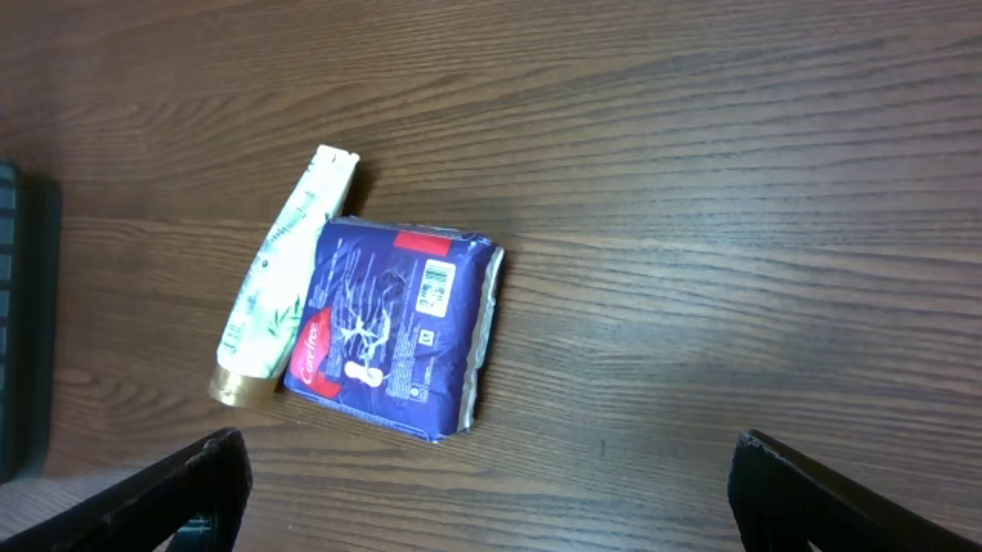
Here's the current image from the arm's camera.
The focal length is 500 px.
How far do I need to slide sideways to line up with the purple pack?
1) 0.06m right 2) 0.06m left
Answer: 2
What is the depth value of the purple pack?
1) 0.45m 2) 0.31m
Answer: 2
